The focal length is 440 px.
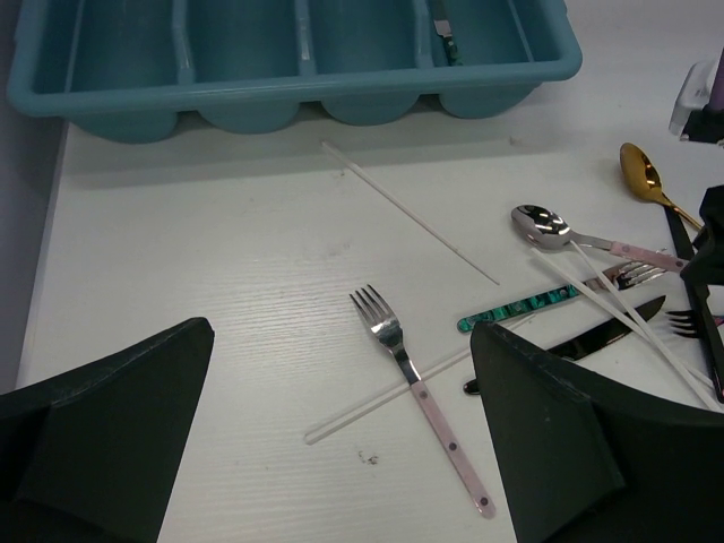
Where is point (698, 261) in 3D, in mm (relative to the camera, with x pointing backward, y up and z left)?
(-322, 12, -252)

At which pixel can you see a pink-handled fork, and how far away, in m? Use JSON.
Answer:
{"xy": [419, 391], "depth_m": 0.373}

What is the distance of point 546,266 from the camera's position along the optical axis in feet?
1.39

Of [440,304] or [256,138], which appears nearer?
[440,304]

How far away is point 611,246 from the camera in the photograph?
41.3cm

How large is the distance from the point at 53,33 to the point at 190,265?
26.1 centimetres

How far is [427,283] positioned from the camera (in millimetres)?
415

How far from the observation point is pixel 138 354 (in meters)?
0.11

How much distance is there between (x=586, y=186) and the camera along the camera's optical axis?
1.504 feet

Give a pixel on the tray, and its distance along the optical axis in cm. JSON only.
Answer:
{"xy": [284, 96], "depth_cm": 38.7}

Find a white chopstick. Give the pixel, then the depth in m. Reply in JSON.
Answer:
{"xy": [375, 401], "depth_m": 0.370}

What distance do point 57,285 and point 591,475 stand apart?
46.0cm

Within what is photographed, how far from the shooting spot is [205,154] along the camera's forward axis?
0.46 meters

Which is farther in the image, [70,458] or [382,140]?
[382,140]

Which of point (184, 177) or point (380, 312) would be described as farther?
point (184, 177)

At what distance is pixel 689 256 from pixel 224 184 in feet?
1.54

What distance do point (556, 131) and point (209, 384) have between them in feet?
1.44

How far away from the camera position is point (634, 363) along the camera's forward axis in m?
0.39

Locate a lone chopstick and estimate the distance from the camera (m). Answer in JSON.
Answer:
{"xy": [407, 213], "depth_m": 0.440}

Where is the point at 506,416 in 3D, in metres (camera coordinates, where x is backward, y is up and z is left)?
(-0.117, -0.037, -0.040)

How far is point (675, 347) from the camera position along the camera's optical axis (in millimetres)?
397
